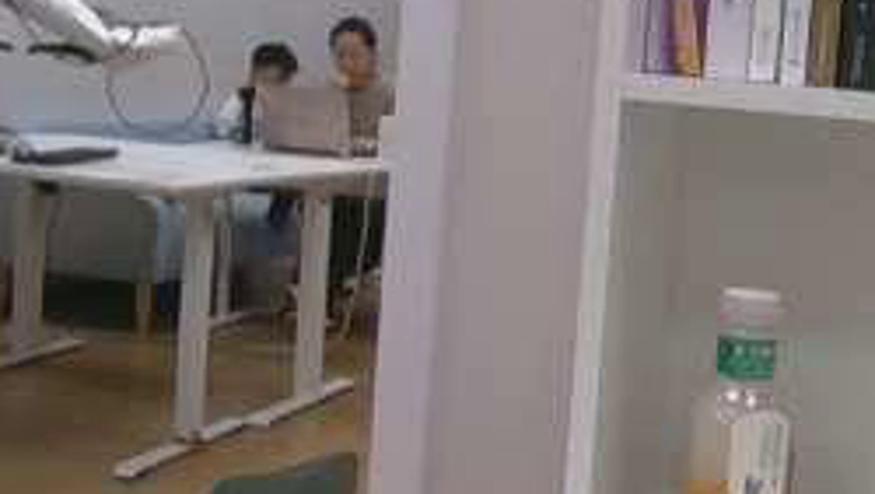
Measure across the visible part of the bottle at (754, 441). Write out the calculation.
Real size ~ 6.3 cm
Opposite edges: (695, 436), (789, 445)
Size in pixels = sqrt((789 - 695)**2 + (445 - 436)**2) = 94 px
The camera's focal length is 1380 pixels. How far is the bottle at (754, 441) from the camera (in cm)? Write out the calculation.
Distance = focal length * real size / size in pixels = 1380 * 6.3 / 94 = 92.5 cm
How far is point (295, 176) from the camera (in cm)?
382.7
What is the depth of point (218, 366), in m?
4.496
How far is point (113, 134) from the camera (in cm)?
438.2
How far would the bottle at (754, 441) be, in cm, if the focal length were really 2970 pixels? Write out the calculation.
Distance = focal length * real size / size in pixels = 2970 * 6.3 / 94 = 199.1 cm
